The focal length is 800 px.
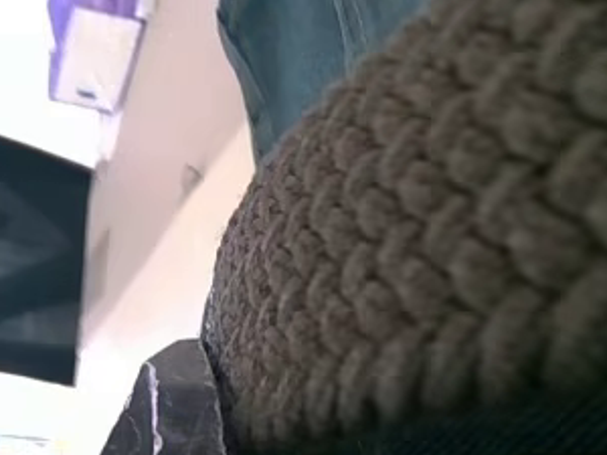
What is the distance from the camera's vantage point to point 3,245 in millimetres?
957

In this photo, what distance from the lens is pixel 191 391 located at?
7.4 cm

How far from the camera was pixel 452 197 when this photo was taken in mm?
61

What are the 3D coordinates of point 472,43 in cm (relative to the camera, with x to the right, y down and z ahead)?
(1.3, -1.4, 6.4)

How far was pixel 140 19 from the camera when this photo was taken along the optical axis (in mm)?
562

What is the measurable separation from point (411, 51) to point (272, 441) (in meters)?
0.034

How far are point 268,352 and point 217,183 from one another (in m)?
0.269

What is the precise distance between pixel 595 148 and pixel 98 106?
0.606 meters

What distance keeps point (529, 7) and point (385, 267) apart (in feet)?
0.073

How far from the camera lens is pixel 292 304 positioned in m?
0.068

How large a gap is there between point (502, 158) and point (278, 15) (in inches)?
10.57

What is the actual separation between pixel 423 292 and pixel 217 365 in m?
0.029

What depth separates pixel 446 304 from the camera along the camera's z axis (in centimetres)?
5.9

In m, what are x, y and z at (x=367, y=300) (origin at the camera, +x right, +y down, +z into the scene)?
(0.005, 0.006, 0.061)

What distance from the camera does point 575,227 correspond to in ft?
0.187

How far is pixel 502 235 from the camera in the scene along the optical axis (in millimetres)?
60

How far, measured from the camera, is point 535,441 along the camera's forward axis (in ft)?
0.336

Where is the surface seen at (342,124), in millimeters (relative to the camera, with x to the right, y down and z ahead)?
(3, -9, 70)
